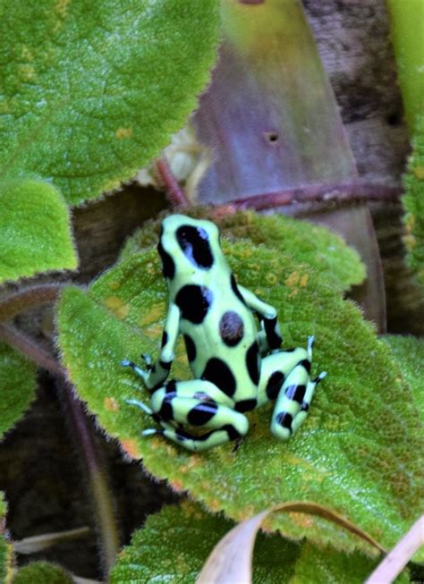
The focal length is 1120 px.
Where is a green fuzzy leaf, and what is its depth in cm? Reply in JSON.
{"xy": [280, 240], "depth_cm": 20.1}
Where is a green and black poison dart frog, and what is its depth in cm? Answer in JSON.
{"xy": [218, 349], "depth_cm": 17.1}
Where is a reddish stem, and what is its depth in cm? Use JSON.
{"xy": [318, 195], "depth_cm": 21.4}
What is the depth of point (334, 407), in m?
0.170
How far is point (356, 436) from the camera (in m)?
0.166
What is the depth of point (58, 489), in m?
0.214
